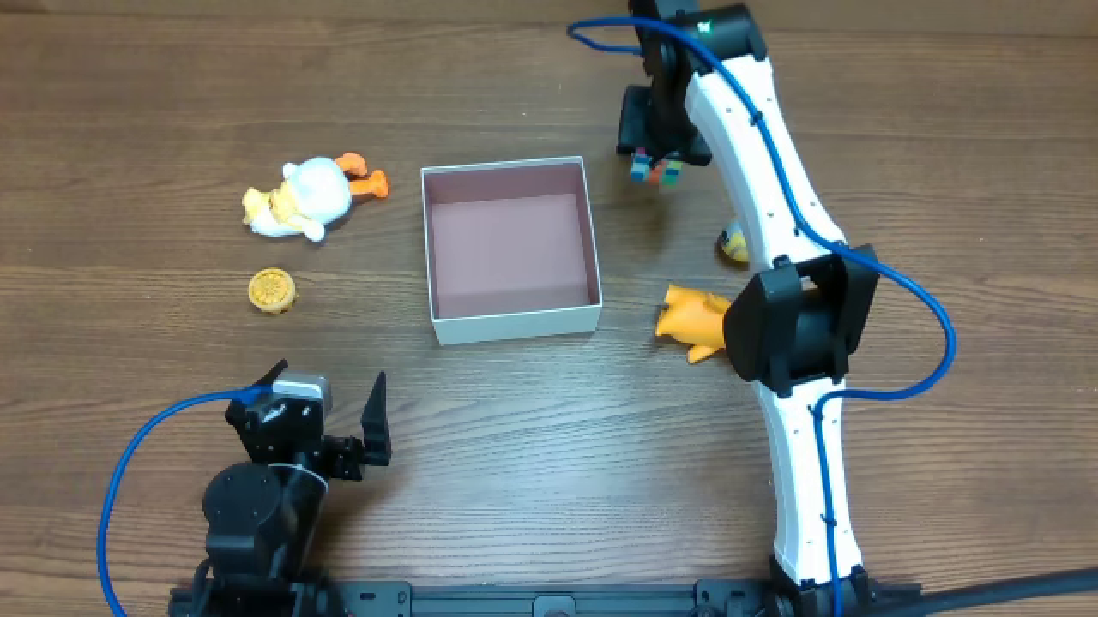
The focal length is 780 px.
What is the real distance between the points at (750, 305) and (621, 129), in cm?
29.7
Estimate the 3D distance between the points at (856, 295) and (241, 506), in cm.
48.4
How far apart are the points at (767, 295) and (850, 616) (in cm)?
33.2
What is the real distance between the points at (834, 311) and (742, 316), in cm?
7.4
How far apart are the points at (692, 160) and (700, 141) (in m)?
0.025
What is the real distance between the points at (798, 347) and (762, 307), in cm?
6.6
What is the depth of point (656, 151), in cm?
82.1
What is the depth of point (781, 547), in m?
0.714
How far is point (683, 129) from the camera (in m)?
0.771
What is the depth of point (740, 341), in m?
0.641
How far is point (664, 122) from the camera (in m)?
0.763
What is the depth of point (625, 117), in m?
0.820
